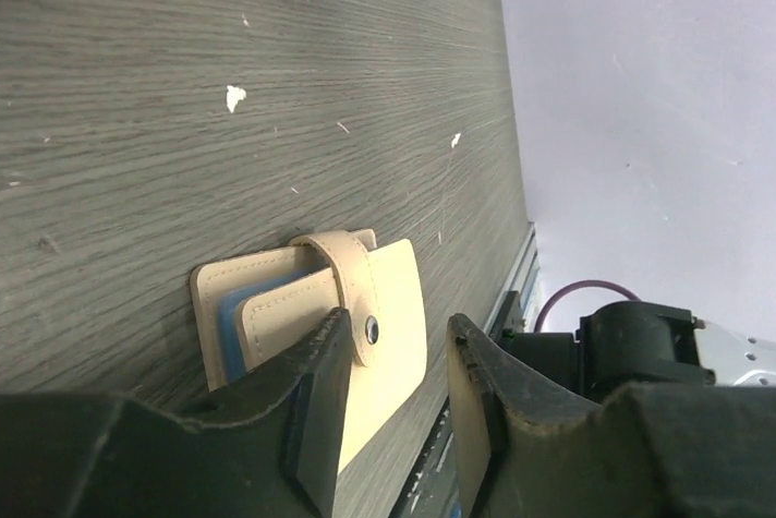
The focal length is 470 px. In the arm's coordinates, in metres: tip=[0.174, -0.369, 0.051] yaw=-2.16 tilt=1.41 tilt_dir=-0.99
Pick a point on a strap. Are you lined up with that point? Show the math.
Strap: pixel (338, 245)
Where the gripper would land if it went straight down: (293, 327)
Error right in the picture ≈ -0.005 m (as if seen from straight overhead; perspective puts the point's pixel right of the landing spot)
Error up in the picture ≈ 0.026 m
Picture right, in the arm's axes = (cos(yaw), sin(yaw)) = (cos(-2.16), sin(-2.16)) = (-0.556, -0.831)
Picture up, in the arm's axes = (-sin(yaw), cos(yaw)) = (0.831, -0.556)
Move = error right · picture right + error up · picture up = -0.005 · (-0.556, -0.831) + 0.026 · (0.831, -0.556) = (0.024, -0.010) m
Target = tip + move = (0.174, -0.369) + (0.024, -0.010) = (0.198, -0.379) m
Length of the move = √(0.024² + (-0.010)²) = 0.026 m
Lined up (within 0.02 m)? 0.026 ≥ 0.02, so no
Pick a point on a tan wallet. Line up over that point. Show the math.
Tan wallet: pixel (367, 282)
Where the gripper would land if it went straight down: (293, 327)
Error right in the picture ≈ 0.007 m
Error up in the picture ≈ 0.014 m
Picture right, in the arm's axes = (cos(yaw), sin(yaw)) = (cos(-2.16), sin(-2.16)) = (-0.556, -0.831)
Picture up, in the arm's axes = (-sin(yaw), cos(yaw)) = (0.831, -0.556)
Move = error right · picture right + error up · picture up = 0.007 · (-0.556, -0.831) + 0.014 · (0.831, -0.556) = (0.008, -0.014) m
Target = tip + move = (0.174, -0.369) + (0.008, -0.014) = (0.182, -0.383) m
Length of the move = √(0.008² + (-0.014)²) = 0.016 m
Lined up before moving (within 0.02 m)? 0.016 < 0.02, so yes
